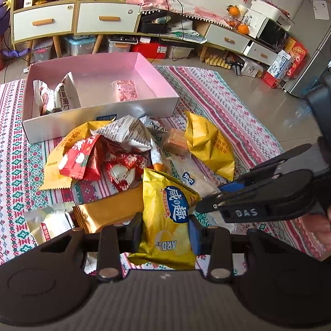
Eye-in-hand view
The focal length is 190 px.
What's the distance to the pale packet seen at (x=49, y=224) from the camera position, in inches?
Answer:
Roughly 6.7 inches.
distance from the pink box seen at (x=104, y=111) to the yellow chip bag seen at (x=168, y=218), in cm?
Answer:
About 19.2 centimetres.
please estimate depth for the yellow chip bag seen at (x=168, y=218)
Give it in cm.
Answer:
13.6 centimetres, roughly.
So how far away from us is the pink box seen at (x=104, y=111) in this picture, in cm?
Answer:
It's roughly 25.8 centimetres from the lens.
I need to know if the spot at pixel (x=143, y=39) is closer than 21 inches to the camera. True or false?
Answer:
false
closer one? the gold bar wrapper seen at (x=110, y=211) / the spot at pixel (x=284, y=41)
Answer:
The gold bar wrapper seen at (x=110, y=211) is closest.
